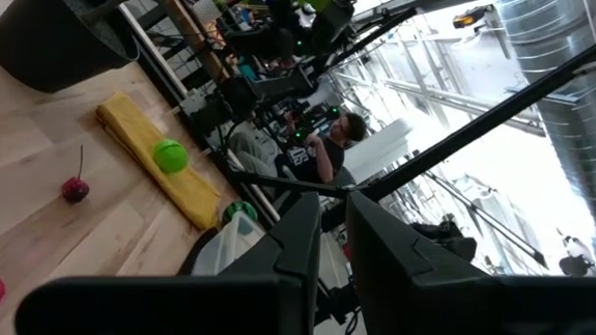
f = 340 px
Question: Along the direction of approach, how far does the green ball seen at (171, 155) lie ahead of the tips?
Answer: Around 36.9 cm.

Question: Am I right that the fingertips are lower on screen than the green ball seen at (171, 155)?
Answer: Yes.

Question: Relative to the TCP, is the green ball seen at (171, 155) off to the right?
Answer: No.

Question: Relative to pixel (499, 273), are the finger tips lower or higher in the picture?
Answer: Higher.

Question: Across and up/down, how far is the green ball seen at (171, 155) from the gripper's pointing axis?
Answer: Left 21.4 cm; down 11.9 cm.

